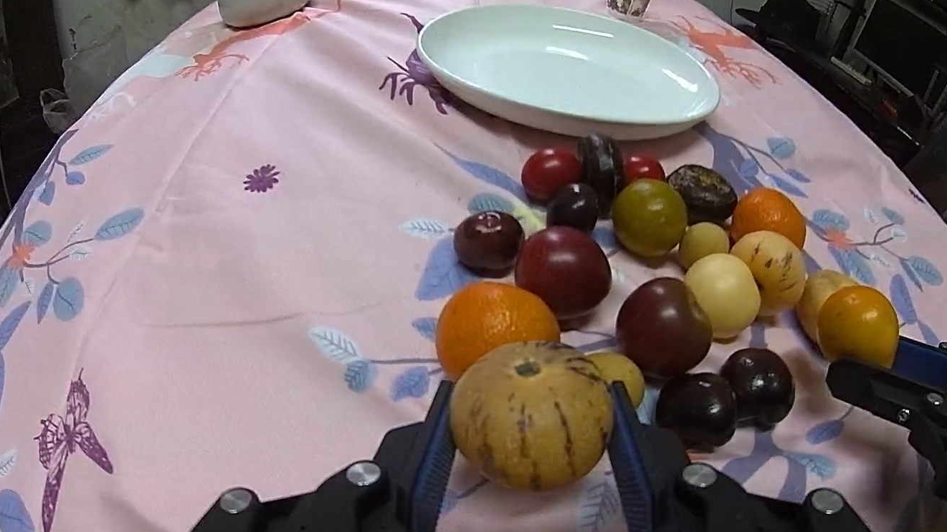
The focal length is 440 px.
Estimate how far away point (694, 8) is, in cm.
59.7
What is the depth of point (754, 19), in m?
1.078
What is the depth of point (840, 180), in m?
0.317
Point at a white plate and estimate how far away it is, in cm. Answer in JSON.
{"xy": [563, 71], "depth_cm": 35.4}
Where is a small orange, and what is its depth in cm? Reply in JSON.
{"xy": [484, 317], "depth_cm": 14.6}
